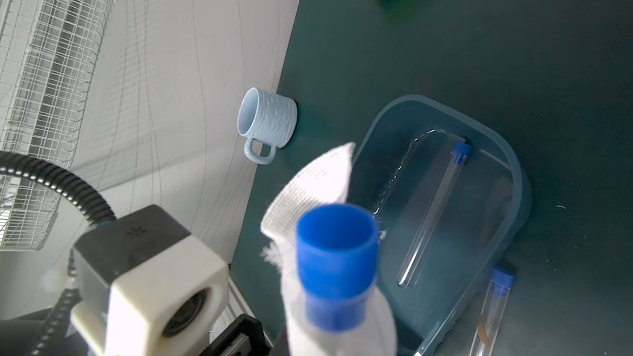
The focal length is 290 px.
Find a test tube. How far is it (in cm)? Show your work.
Position in the image: (460, 150)
Edge pixels: (400, 286), (464, 142)
Span in pixels = sqrt((464 - 400)^2 + (286 - 142)^2) = 158 px
Physical span ≈ 16.1 cm
Distance = focal length * physical span / span in pixels = 290 * 16.1 / 158 = 29.6 cm
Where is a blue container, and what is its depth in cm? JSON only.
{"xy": [415, 132], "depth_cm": 34.0}
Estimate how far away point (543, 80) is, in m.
0.261
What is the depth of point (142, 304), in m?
0.089
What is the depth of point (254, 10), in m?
0.659
